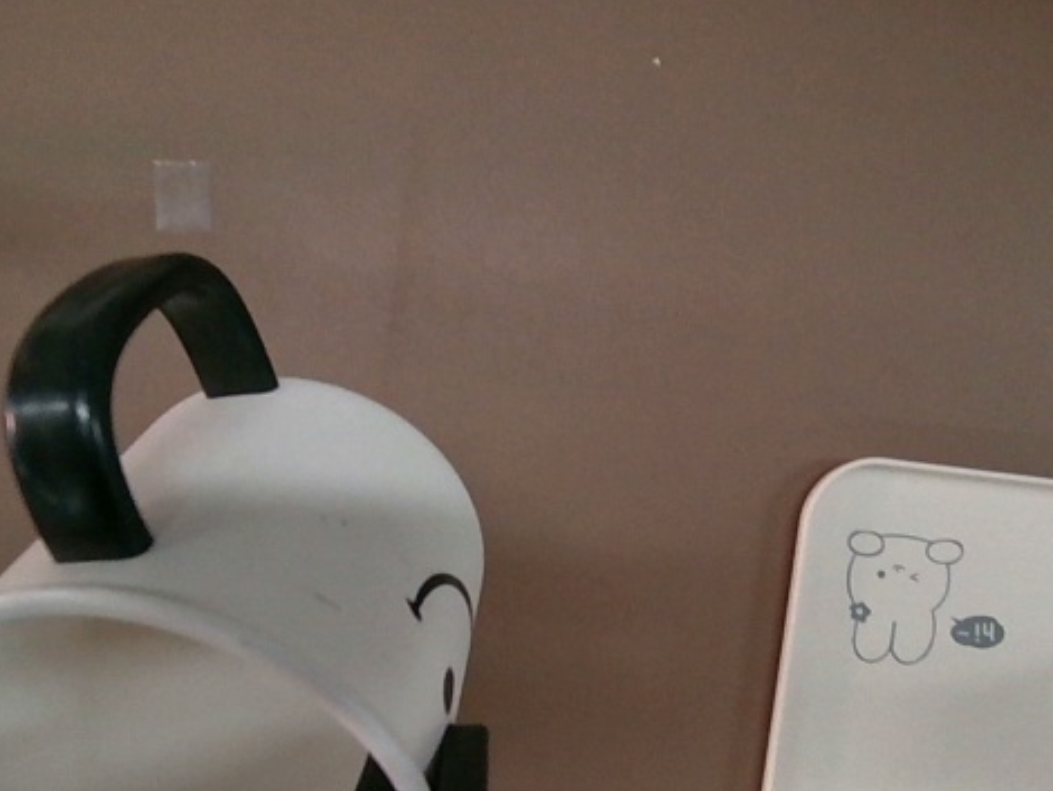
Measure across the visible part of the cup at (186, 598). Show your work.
Real span ~ 7.5 cm
Endpoints: (5, 572), (468, 640)
Apparent span = sqrt((468 - 5)**2 + (640 - 572)**2) = 468 px
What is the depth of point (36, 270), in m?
0.36
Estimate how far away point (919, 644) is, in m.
0.41
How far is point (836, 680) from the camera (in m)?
0.41
